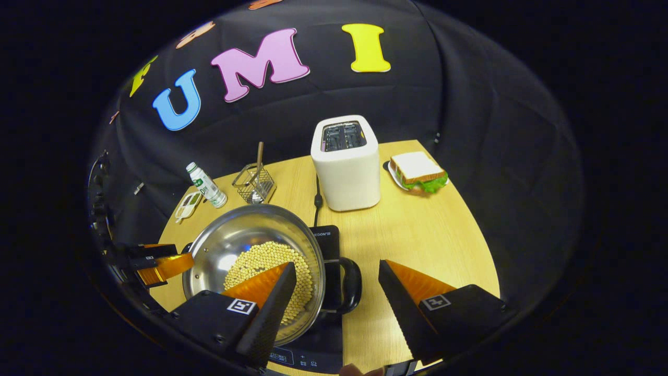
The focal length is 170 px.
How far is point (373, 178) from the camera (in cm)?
31.0
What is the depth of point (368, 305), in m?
0.21
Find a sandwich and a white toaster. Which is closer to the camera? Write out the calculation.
Sandwich: at (420, 174), depth ≈ 34.2 cm
White toaster: at (344, 145), depth ≈ 29.6 cm
Depths: 29.6 < 34.2
Closer to the camera: white toaster
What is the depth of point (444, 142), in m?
0.72
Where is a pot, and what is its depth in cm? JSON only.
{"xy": [251, 225], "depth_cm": 26.1}
